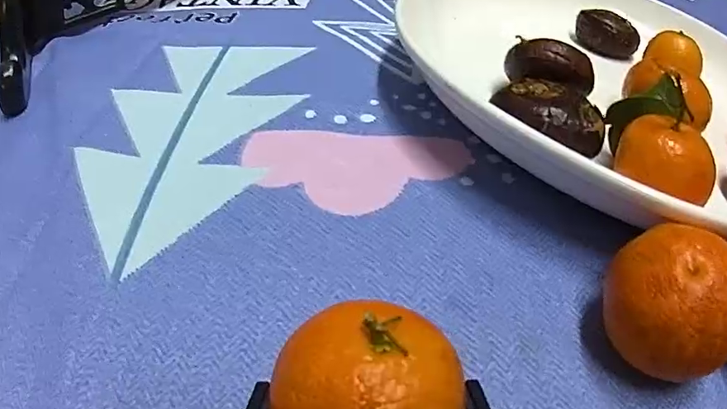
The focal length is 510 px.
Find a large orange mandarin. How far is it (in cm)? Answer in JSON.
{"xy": [367, 389], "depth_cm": 9.5}
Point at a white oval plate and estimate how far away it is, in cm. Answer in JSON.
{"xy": [458, 20], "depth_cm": 25.5}
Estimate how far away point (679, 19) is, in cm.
27.6
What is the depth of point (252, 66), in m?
0.240
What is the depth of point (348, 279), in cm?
15.8
